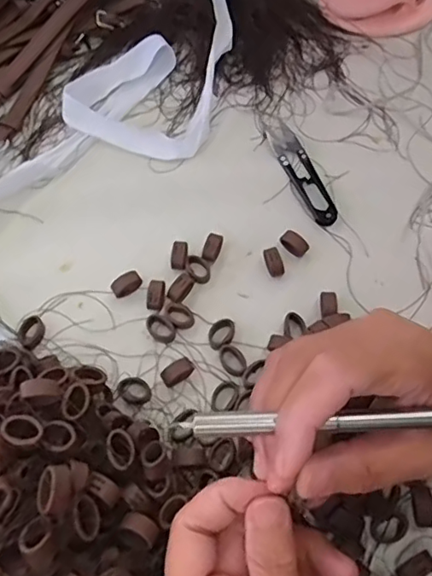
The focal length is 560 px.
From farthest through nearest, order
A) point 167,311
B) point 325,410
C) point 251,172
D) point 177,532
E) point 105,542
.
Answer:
point 251,172 → point 167,311 → point 105,542 → point 177,532 → point 325,410

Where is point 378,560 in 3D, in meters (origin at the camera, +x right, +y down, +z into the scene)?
(0.090, 0.148, 0.328)

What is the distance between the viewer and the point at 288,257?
408 mm

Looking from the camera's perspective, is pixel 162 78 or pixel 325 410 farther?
pixel 162 78

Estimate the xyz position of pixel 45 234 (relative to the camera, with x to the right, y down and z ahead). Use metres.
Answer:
(-0.129, -0.042, 0.427)

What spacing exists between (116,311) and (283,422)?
19.7 cm

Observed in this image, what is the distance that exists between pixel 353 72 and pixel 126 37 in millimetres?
209

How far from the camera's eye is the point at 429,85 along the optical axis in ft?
1.479

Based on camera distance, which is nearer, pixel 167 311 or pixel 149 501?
pixel 149 501

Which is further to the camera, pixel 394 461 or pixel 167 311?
pixel 167 311

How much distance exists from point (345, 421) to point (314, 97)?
31.3cm

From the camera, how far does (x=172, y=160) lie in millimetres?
443

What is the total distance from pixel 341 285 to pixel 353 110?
0.162 metres

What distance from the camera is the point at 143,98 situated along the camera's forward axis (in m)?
0.473

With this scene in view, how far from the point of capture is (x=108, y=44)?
1.619ft

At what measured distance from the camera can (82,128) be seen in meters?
0.454

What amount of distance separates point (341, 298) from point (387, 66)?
0.216 m

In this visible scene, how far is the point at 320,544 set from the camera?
0.267 metres

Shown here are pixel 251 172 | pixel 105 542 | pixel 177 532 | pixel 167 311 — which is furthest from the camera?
pixel 251 172

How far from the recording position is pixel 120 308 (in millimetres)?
398

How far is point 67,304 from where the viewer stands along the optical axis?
404mm

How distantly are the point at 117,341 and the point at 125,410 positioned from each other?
48mm

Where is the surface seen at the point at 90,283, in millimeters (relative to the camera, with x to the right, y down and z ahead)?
(-90, -4, 408)
